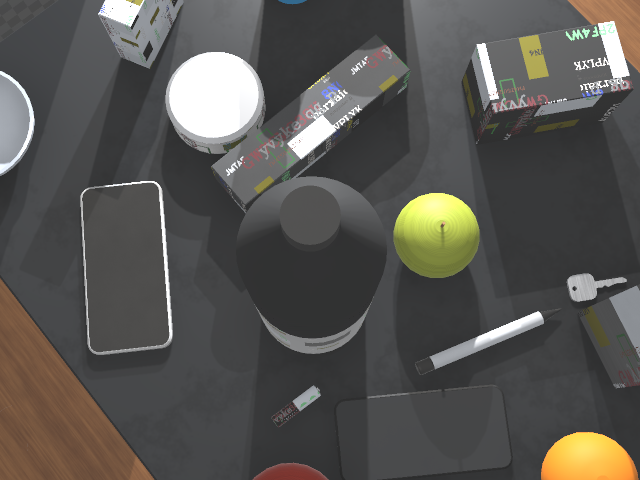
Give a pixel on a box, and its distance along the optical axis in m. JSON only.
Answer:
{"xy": [312, 122], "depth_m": 0.705}

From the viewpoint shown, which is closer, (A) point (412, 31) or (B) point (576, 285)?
(B) point (576, 285)

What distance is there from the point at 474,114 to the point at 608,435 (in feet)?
0.964

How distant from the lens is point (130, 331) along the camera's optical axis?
695 millimetres

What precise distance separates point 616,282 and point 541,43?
0.698 feet

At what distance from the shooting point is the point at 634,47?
1.609 m

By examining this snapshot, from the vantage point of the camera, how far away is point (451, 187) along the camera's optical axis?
73.2 cm

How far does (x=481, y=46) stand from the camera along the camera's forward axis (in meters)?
0.678

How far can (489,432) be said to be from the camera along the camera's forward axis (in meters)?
0.677

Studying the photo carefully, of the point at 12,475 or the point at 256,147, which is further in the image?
the point at 12,475

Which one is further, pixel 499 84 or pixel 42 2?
pixel 42 2

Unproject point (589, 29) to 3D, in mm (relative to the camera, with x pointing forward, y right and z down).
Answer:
(682, 222, -173)

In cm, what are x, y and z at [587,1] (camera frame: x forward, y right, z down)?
(163.0, 52.7, -47.0)

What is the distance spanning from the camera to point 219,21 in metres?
0.767

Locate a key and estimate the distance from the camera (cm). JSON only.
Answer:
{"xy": [588, 286], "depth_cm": 70.9}

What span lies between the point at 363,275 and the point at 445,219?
0.215 meters

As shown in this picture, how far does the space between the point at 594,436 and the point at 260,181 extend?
13.14 inches

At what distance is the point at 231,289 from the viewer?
2.333 ft

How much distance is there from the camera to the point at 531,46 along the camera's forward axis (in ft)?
2.226
